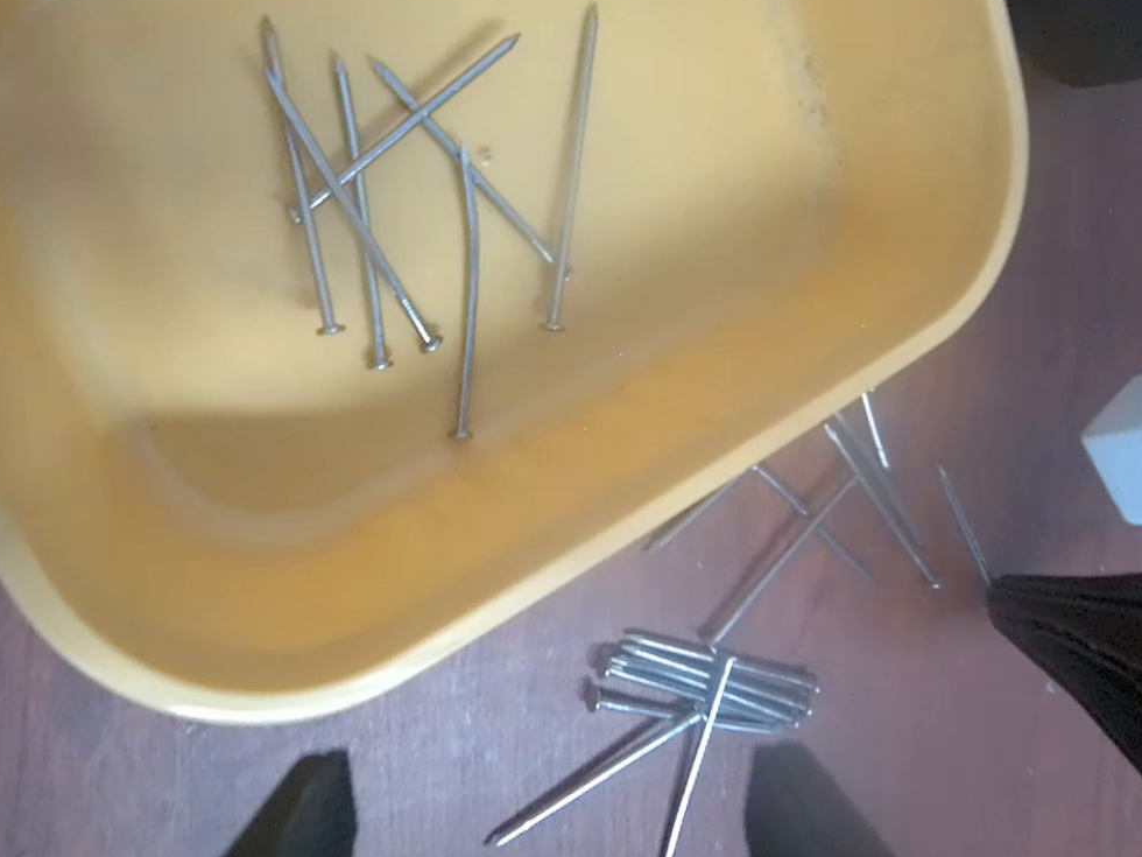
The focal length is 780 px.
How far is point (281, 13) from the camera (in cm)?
19.4
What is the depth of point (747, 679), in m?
0.257
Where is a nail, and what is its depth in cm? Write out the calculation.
Position in the image: (593, 5)
Edges: (552, 330), (593, 2)
Size in the image = sqrt((593 - 552)^2 + (330 - 2)^2) = 331 px
Physical size ≈ 8.8 cm
Distance = focal length * physical size / size in the image = 780 * 8.8 / 331 = 20.7 cm
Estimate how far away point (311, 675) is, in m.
0.145
